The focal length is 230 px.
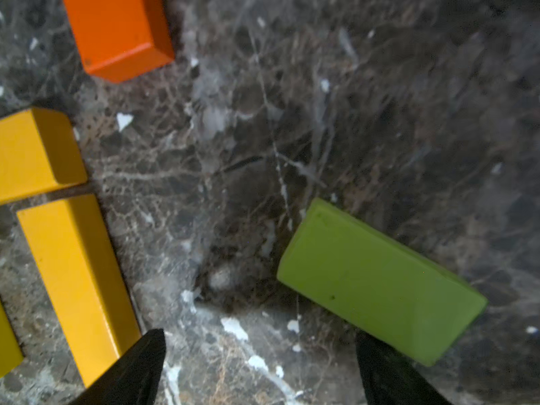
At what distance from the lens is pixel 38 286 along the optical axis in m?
0.121

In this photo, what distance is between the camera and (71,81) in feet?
0.313

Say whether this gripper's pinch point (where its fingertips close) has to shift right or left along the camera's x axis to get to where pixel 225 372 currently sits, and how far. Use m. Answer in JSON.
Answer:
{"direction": "left", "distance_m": 0.019}

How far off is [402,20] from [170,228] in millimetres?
112

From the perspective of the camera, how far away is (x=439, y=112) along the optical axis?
0.079 meters

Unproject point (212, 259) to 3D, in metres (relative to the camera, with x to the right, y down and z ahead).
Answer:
(-0.026, 0.024, 0.102)

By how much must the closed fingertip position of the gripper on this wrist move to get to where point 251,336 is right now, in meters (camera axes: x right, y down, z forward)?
(-0.005, 0.007, 0.013)

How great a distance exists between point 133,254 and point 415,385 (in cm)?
11.8

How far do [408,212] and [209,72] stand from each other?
0.089 meters

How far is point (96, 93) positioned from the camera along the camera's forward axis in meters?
0.095

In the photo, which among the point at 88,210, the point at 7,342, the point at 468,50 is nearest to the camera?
the point at 468,50

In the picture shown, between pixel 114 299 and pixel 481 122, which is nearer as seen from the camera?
pixel 481 122

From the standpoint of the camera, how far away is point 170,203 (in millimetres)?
99

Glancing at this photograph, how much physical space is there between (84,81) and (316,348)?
0.488ft

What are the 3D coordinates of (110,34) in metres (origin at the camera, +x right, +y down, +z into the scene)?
(-0.054, -0.053, 0.075)

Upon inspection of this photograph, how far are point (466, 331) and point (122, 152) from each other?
0.516ft

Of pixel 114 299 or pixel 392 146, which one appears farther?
pixel 114 299

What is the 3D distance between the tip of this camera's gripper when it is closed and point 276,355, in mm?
21

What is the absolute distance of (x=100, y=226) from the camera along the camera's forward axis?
0.336 feet

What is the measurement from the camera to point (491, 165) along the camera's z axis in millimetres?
80

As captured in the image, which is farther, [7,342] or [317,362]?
[7,342]

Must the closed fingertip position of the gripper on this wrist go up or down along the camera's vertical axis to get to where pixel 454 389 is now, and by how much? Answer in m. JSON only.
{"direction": "down", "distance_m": 0.020}

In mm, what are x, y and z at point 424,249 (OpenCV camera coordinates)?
(58, 17, 88)

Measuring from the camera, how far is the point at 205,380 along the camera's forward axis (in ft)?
0.380

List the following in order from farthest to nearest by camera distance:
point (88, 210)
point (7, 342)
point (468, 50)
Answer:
1. point (7, 342)
2. point (88, 210)
3. point (468, 50)

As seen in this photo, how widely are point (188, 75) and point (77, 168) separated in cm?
6.4

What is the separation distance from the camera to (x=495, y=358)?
0.091 m
